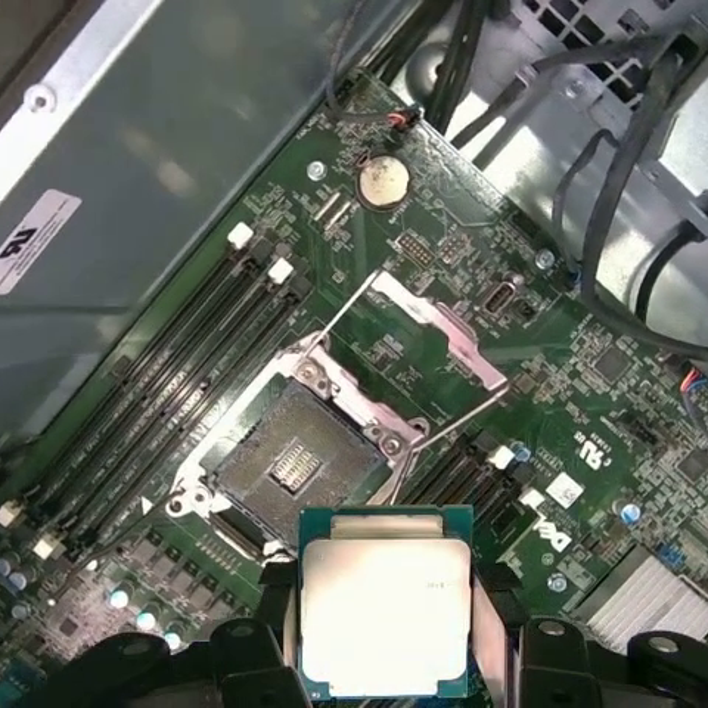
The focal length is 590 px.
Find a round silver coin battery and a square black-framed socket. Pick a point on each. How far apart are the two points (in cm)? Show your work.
Round silver coin battery: pixel (385, 180), depth ~ 23.5 cm
Square black-framed socket: pixel (295, 474), depth ~ 25.1 cm
Gap in the image plane ~ 12.7 cm
Depth gap = 25.1 - 23.5 = 1.6 cm
Total distance = sqrt(gap in the image plane**2 + depth gap**2) = sqrt(12.7**2 + 1.6**2) = 12.8 cm
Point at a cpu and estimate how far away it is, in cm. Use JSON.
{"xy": [385, 614], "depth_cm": 14.4}
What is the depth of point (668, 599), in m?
0.25
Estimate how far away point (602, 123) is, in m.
0.25
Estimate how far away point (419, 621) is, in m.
0.14
